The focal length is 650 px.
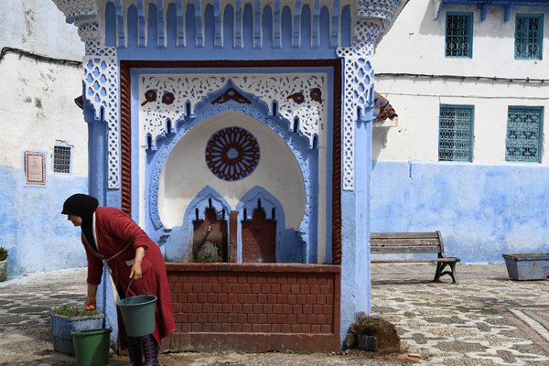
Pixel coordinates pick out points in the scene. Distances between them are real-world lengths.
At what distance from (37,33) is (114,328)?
8860 millimetres

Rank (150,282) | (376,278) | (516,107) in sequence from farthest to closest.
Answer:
(516,107)
(376,278)
(150,282)

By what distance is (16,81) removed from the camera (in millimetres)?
12734

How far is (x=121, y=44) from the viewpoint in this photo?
6395mm

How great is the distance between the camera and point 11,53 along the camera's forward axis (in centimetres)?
1266

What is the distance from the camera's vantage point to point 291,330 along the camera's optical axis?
643 cm

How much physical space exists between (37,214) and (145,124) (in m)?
7.47

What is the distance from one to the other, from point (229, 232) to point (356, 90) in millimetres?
1940

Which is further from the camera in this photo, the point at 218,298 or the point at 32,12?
the point at 32,12

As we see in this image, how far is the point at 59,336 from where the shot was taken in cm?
634

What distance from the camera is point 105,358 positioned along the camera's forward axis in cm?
556

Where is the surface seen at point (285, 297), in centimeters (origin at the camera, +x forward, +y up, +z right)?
(642, -113, 10)

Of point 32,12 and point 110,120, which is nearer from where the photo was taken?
point 110,120

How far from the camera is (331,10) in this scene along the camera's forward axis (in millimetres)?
6324

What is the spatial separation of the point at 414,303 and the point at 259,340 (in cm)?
347

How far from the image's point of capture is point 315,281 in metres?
6.40

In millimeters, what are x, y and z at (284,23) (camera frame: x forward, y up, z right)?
(6410, 1566, 94)

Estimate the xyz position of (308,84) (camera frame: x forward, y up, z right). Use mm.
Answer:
(6512, 980, 342)

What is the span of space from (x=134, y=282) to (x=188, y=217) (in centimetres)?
164

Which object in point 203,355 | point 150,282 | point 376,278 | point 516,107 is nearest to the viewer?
point 150,282

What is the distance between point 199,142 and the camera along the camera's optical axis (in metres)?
6.82

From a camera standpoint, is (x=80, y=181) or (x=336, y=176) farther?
(x=80, y=181)

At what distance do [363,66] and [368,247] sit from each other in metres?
1.78
